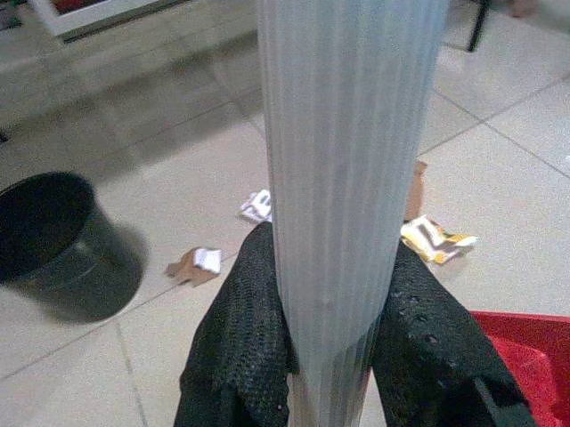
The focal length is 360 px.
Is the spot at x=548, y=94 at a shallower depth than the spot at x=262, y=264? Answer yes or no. No
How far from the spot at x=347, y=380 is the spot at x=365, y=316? Approximately 2.0 cm
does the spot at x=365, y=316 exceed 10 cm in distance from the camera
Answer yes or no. No
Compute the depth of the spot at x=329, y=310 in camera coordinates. Approximately 6.3 cm
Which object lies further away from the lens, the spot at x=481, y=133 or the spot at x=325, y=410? The spot at x=481, y=133
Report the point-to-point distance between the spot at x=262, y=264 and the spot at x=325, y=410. Approximately 3.9 cm
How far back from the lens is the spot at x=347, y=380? Approximately 7.6 cm
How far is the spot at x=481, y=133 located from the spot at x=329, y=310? Approximately 108.7 cm
